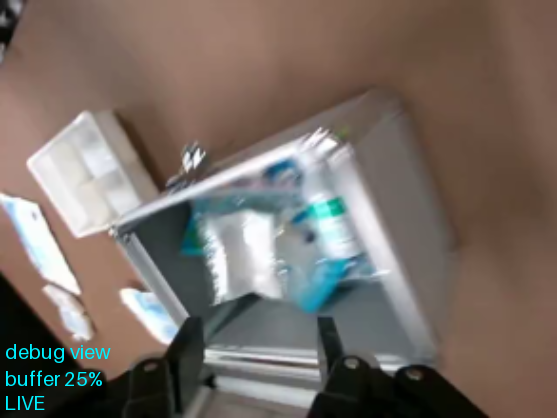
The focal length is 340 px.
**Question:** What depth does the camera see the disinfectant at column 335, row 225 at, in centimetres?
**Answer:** 26.3

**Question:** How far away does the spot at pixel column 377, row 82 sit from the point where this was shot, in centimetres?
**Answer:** 25.1

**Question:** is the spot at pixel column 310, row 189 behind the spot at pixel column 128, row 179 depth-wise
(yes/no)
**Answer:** No

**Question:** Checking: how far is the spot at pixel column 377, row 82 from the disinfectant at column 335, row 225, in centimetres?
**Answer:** 11.2

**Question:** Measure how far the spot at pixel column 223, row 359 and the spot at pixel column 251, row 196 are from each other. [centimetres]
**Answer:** 16.9

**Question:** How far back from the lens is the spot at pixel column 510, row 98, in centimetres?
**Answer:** 21.6

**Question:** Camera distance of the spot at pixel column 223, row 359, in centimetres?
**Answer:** 33.8

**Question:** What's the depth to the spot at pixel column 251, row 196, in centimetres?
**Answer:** 30.7

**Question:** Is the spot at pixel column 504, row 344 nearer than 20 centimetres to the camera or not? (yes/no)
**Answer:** No

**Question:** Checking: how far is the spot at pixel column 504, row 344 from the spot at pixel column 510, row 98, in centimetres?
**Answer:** 22.0

